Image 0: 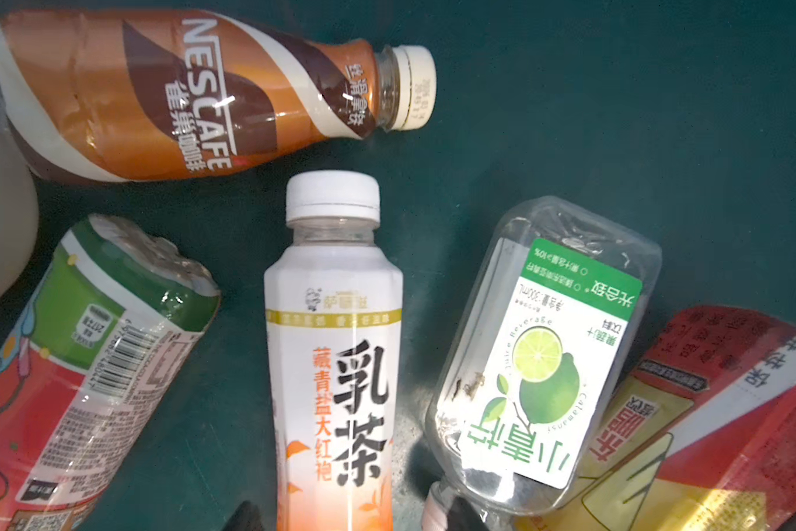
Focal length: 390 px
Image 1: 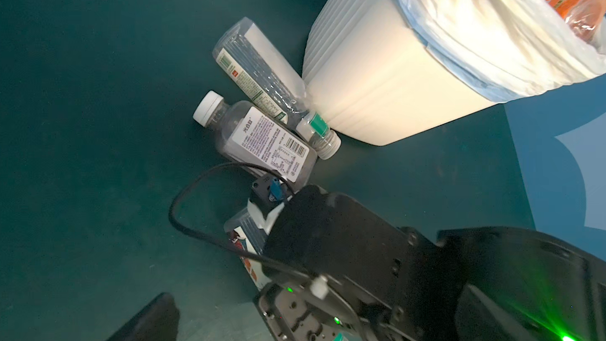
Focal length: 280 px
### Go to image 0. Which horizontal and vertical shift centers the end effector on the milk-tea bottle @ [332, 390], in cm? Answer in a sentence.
For the TCP to aim directly at the milk-tea bottle @ [332, 390], the required in-plane correction is 0.5 centimetres left and 0.1 centimetres up.

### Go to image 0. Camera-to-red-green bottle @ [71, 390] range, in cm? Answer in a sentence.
The red-green bottle @ [71, 390] has a depth from the camera of 13.9 centimetres.

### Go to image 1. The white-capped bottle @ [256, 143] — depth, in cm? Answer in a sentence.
The estimated depth of the white-capped bottle @ [256, 143] from the camera is 33.4 centimetres.

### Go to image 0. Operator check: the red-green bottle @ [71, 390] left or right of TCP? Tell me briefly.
The red-green bottle @ [71, 390] lies to the gripper's left.

